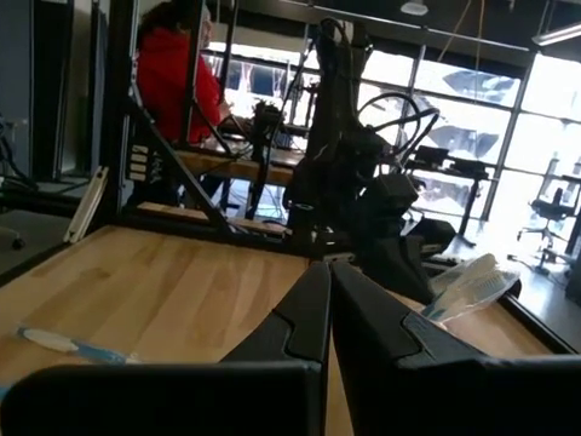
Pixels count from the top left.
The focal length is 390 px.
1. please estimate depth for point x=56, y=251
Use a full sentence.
Point x=56, y=251 is at a depth of 1.9 feet.
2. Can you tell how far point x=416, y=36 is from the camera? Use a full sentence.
The range from the camera to point x=416, y=36 is 12.9 feet.
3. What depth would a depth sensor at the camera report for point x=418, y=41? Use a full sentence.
Point x=418, y=41 has a depth from the camera of 12.9 feet.
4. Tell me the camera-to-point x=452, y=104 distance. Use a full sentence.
The depth of point x=452, y=104 is 13.5 feet.
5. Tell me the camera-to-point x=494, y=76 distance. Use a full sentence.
The range from the camera to point x=494, y=76 is 13.3 feet.
